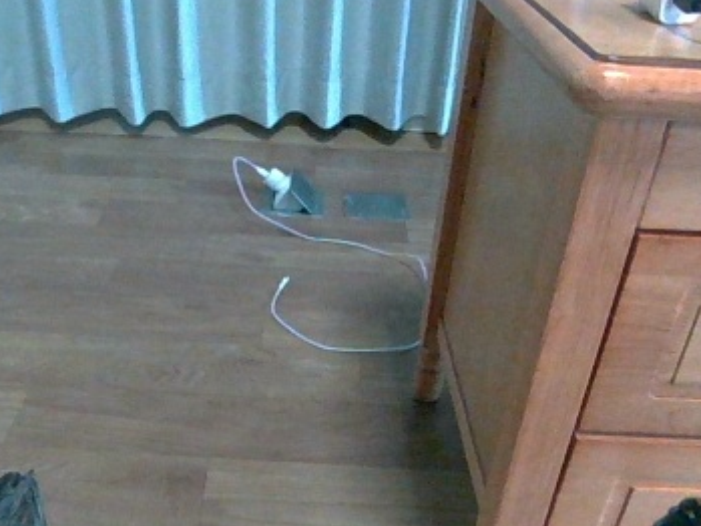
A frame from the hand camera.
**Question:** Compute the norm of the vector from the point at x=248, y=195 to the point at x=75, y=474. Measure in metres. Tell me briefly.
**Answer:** The Euclidean distance from the point at x=248, y=195 to the point at x=75, y=474 measures 0.77m.

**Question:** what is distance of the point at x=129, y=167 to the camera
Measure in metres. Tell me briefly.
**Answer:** The camera sees the point at x=129, y=167 at a depth of 1.59m.

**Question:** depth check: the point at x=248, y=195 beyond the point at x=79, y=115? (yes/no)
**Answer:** no

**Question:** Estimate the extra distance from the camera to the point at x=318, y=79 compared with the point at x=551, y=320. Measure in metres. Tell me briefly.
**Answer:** Taking the point at x=551, y=320 as the reference, the point at x=318, y=79 is farther away by 1.25m.

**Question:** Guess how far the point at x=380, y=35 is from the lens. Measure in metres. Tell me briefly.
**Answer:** The point at x=380, y=35 lies at roughly 1.72m from the camera.

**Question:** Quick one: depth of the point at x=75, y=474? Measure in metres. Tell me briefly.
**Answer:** The z-distance from the camera to the point at x=75, y=474 is 0.83m.

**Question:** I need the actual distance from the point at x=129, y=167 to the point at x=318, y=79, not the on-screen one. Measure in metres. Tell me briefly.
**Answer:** The point at x=318, y=79 lies at a distance from the point at x=129, y=167 of about 0.45m.

